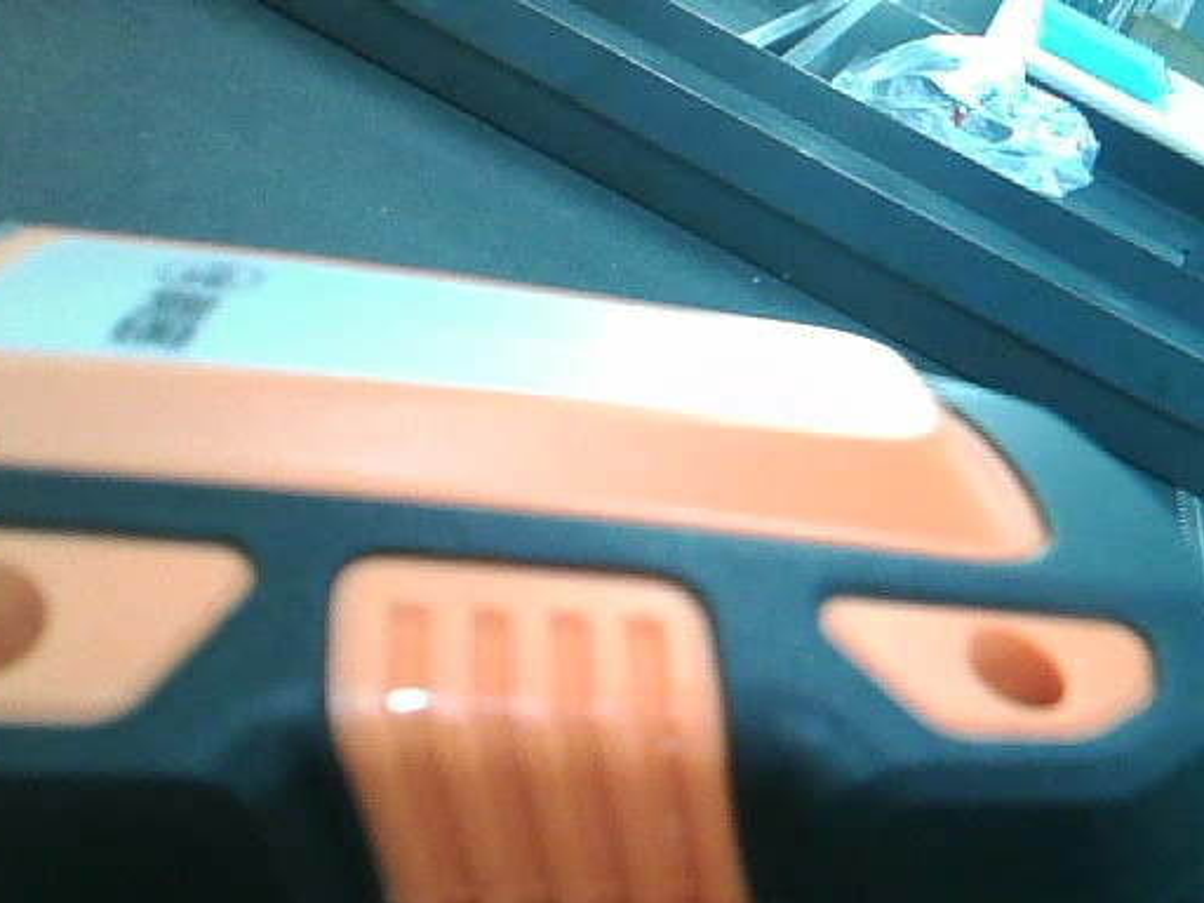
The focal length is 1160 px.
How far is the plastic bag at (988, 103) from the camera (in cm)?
135.7
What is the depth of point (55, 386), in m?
0.065
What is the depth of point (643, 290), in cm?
64.0
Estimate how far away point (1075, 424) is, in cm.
71.7
